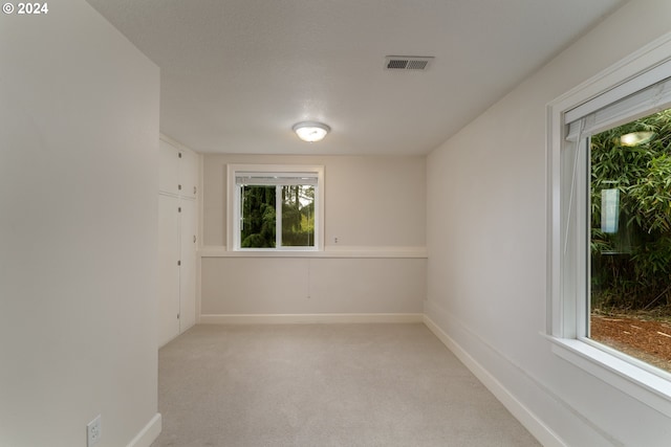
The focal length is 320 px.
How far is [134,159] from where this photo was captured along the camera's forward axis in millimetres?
1812

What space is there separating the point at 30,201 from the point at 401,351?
129 inches

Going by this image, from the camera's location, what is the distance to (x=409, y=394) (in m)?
2.56

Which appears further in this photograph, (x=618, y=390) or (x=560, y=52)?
(x=560, y=52)

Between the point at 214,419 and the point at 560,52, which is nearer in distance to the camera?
the point at 560,52

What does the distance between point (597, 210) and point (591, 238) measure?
16 centimetres

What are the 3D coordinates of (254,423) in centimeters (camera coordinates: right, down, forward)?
(-55, 136, 217)

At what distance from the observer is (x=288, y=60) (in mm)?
1953

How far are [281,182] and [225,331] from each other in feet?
7.03

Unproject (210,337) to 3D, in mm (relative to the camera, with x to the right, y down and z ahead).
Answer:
(-1510, 1377, 3859)

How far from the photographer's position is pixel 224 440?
2.01 meters

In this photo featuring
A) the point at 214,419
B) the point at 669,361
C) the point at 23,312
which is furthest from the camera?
the point at 214,419

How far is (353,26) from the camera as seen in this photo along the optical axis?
162 cm

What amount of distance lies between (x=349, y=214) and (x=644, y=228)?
3.30 m

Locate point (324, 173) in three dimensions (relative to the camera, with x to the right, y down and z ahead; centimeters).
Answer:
(-16, -72, 457)

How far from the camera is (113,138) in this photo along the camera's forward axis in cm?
164

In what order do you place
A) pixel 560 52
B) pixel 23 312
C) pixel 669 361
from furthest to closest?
pixel 560 52 → pixel 669 361 → pixel 23 312

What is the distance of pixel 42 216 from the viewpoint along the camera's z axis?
4.06 ft

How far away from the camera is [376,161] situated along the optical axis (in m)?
4.61

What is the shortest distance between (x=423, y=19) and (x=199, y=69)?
141cm

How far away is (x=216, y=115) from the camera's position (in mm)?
2949

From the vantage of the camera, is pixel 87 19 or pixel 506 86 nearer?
pixel 87 19

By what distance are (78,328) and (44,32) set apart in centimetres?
122
